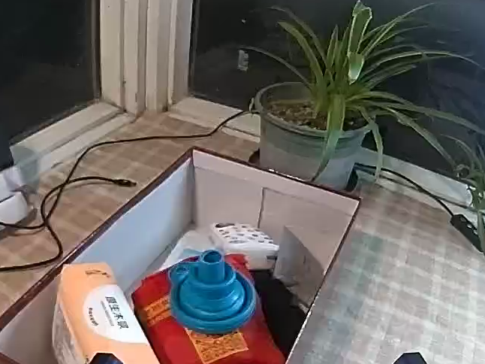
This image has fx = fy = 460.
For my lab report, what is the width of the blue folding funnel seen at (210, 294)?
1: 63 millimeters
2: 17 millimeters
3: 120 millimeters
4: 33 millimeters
1
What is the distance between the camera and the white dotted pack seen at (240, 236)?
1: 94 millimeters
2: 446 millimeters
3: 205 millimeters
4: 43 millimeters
2
